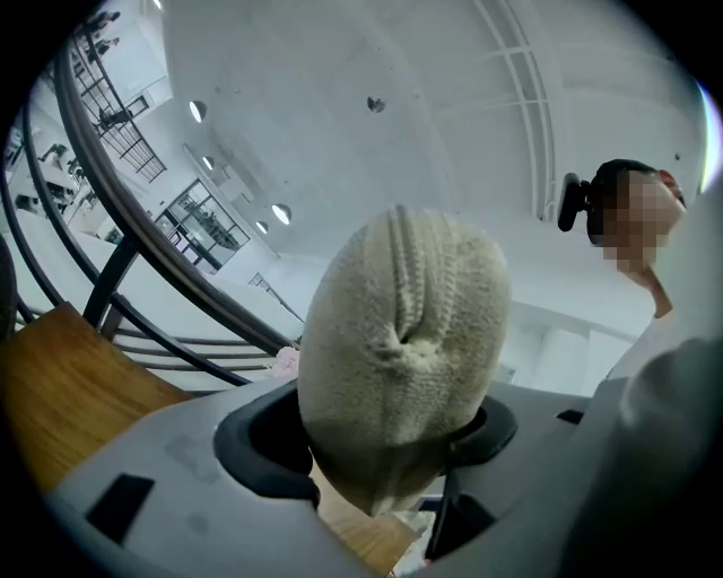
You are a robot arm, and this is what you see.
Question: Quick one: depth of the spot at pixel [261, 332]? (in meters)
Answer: 0.49 meters or so.

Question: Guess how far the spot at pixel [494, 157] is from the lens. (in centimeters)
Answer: 138 centimeters from the camera.

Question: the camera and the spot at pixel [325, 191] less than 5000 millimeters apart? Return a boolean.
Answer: true

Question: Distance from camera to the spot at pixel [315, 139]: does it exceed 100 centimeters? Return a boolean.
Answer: true

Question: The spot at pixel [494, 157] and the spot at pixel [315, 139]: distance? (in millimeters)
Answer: approx 2952 millimeters

